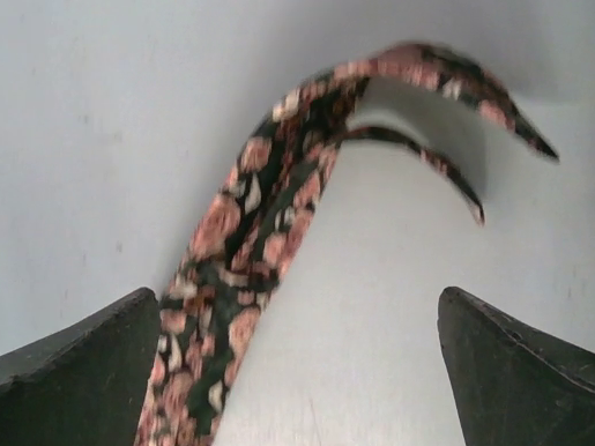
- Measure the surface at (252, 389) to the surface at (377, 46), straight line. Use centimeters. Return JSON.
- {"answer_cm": 22.7}
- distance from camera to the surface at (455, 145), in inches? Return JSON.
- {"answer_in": 11.0}
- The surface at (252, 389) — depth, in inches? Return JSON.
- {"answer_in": 12.9}
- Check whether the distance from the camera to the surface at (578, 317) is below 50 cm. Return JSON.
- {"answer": true}
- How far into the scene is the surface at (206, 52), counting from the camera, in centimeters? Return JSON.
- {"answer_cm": 29.8}
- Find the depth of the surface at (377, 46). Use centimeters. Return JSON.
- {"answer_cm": 27.8}
